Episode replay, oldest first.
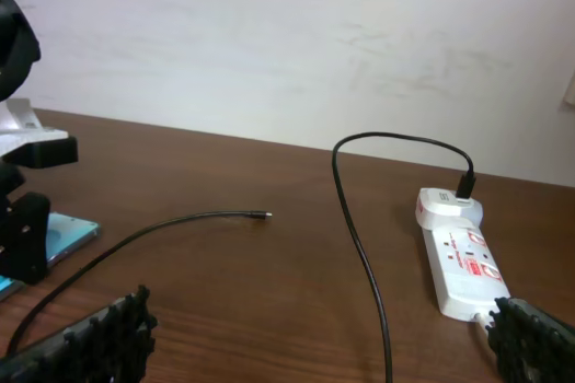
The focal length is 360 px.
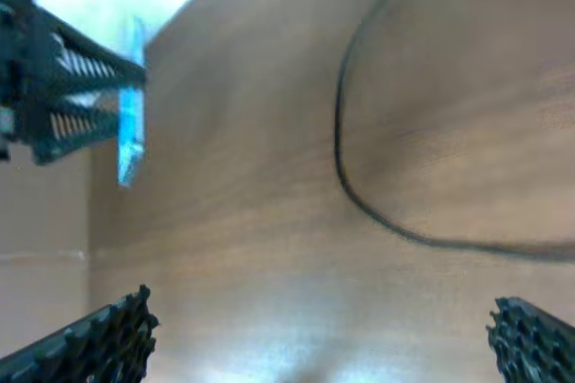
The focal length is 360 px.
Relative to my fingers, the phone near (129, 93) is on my left.
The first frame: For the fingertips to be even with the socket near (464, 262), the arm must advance 0.220 metres.
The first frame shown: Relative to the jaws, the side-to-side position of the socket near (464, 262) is 0.140 metres right.
